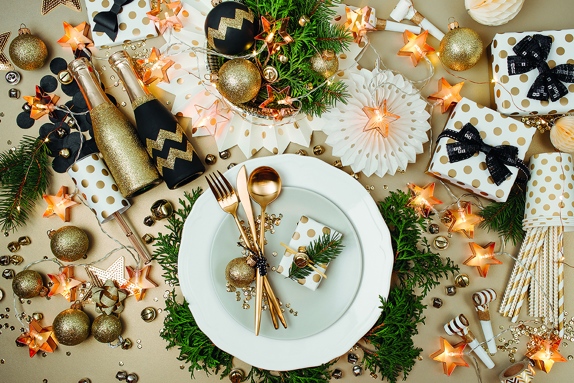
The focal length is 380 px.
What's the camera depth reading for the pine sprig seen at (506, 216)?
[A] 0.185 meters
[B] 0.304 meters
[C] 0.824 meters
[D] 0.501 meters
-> [D]
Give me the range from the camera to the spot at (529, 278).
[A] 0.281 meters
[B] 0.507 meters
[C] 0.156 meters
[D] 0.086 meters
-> [B]
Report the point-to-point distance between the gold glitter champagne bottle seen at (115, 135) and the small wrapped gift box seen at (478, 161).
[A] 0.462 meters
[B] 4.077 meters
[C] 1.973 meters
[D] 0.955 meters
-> [A]
